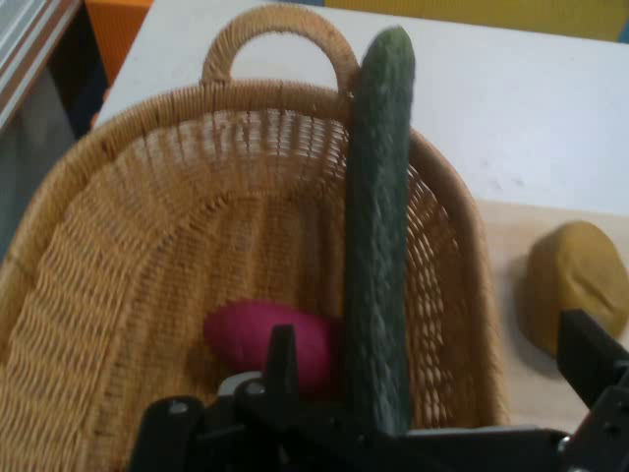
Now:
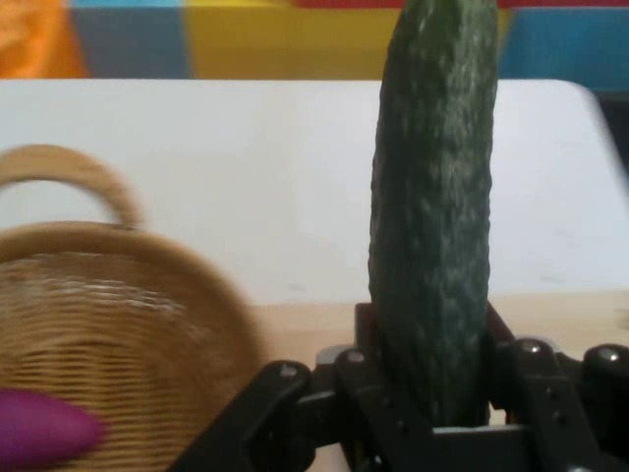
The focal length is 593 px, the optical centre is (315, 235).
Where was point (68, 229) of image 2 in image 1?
[293, 91]
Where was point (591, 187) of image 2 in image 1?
out of view
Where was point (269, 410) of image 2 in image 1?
on the gripper
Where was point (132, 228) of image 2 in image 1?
[346, 97]
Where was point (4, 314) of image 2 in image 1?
[229, 156]
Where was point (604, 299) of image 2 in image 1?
out of view
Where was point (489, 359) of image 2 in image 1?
out of view
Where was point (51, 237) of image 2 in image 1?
[277, 96]
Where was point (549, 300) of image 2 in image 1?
out of view
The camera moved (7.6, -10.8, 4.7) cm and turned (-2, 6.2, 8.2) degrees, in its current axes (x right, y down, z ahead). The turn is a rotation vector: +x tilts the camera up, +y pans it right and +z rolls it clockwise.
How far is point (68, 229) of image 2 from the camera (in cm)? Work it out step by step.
Match in image 1: (293, 91)
Lens distortion: small
With the camera's turn undone = (293, 91) rotated by (2, -6.2, -8.2) degrees = (206, 76)
Shift in y = 76 − 229 = -153 px
Pixels from centre = 76 − 235 = -159 px
Depth = (focal length × move down − pixels from centre × move ahead) / shift = (593 × (-10.8) − (-159) × 4.7) / (-153) = (-6404.4 − (-747.3)) / (-153) = -5657.1 / (-153) = 37.0 cm
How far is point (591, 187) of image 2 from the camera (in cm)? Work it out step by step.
Match in image 1: out of view, so can't triangulate
Estimated depth ≈ 54.7 cm
